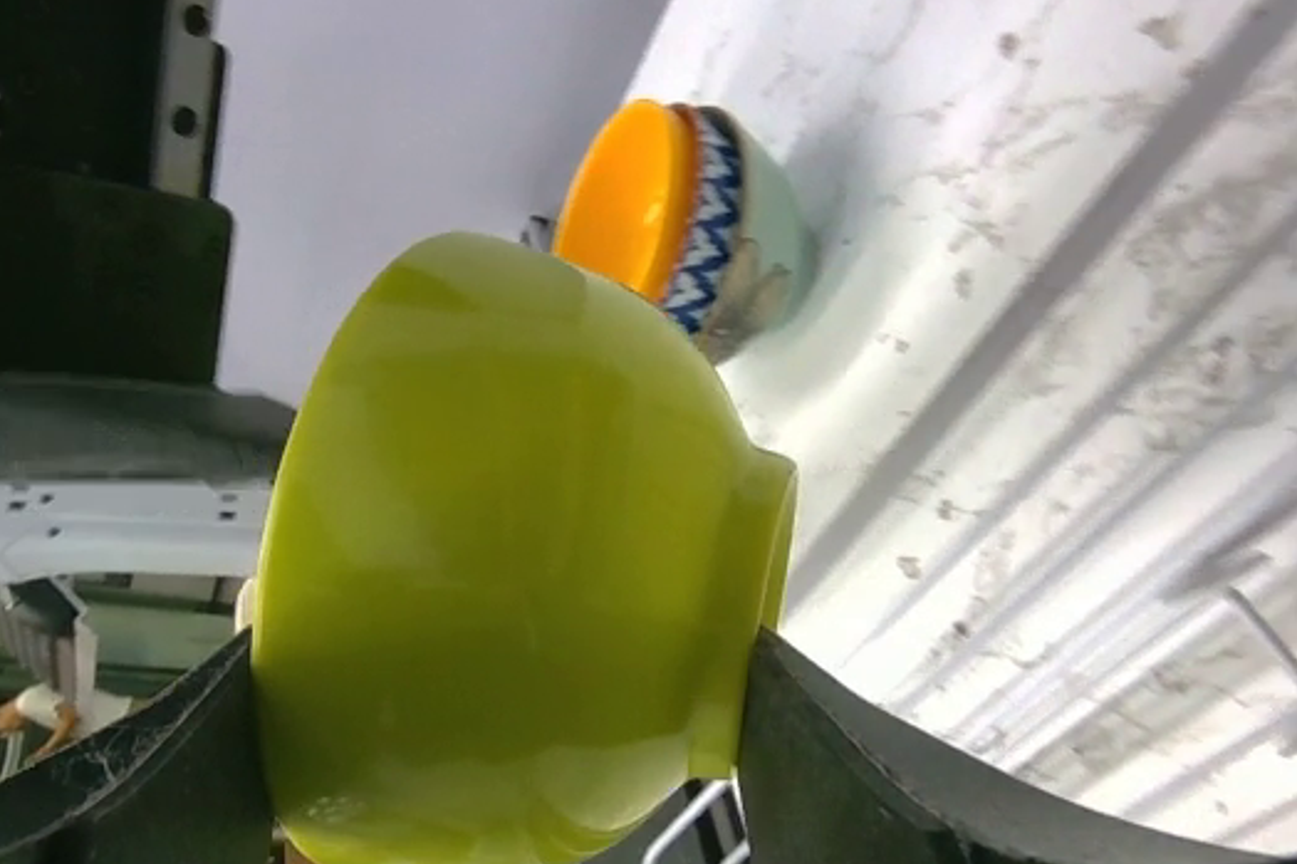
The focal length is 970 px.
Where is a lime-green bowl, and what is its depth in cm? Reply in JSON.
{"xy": [533, 523], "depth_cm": 12.1}
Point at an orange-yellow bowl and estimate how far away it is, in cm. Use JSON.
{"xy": [632, 194], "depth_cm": 44.0}
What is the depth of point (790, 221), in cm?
39.9
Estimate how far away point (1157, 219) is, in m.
0.28
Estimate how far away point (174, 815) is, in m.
0.09
